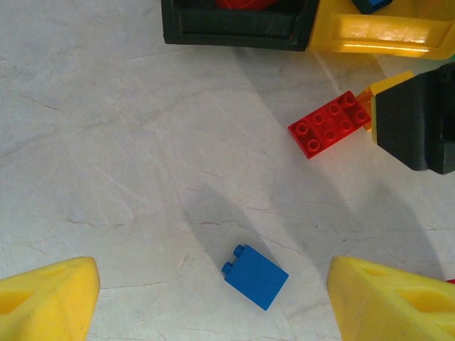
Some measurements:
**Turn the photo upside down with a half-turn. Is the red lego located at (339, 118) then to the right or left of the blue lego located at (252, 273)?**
left

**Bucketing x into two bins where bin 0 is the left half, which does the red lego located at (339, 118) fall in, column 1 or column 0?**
column 1

